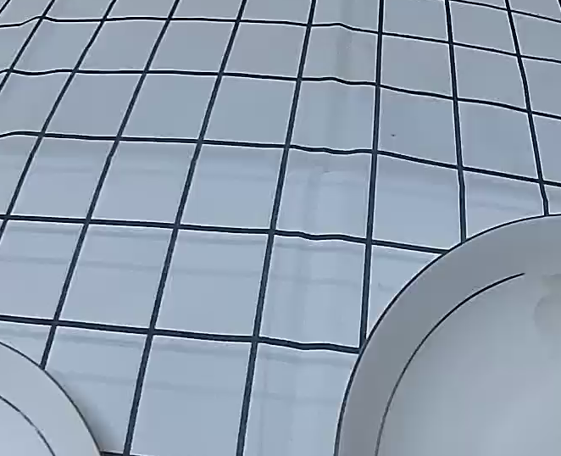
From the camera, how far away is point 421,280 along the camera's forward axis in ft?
0.655

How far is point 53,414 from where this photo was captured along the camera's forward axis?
19.4 centimetres

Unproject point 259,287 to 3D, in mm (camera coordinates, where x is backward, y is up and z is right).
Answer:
(-236, -22, -8)

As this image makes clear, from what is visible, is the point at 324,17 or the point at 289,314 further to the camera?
the point at 324,17

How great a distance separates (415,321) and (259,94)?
0.150m

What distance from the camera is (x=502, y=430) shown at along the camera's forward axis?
0.200 m

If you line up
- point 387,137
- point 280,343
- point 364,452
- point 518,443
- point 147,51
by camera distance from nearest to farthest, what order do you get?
point 364,452, point 518,443, point 280,343, point 387,137, point 147,51

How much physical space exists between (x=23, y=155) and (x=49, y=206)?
3.8 cm

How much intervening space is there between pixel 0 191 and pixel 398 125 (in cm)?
18.3

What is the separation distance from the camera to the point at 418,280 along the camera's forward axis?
0.199 meters

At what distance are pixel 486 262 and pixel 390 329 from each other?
0.047 m

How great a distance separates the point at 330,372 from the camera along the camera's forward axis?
0.709 ft

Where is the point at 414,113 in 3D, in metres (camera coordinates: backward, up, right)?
(-0.295, 0.056, 0.062)

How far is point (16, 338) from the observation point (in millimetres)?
224

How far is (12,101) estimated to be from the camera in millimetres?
303

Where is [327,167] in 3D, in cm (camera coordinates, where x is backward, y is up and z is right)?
(-27.3, 2.6, 2.0)

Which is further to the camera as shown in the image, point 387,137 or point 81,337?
point 387,137

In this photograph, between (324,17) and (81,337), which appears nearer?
(81,337)

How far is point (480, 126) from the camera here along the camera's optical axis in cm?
29.1

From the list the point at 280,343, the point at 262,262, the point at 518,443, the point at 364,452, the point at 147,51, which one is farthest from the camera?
the point at 147,51

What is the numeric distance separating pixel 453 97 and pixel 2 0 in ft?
0.926

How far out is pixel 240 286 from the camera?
0.778ft

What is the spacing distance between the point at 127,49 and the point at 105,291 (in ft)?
0.490
